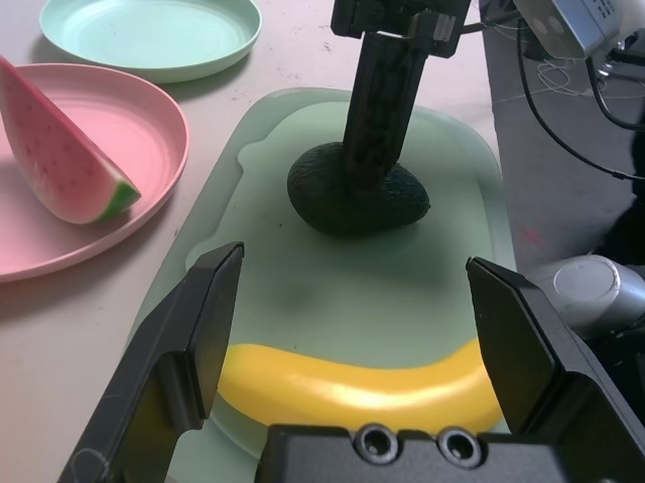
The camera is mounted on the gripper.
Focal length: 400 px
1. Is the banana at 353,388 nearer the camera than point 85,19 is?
Yes
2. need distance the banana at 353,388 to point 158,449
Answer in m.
0.099 metres
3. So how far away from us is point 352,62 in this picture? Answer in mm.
416 millimetres
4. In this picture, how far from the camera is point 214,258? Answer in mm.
110 millimetres
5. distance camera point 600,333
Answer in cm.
37.9 centimetres
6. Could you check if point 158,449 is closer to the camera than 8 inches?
Yes
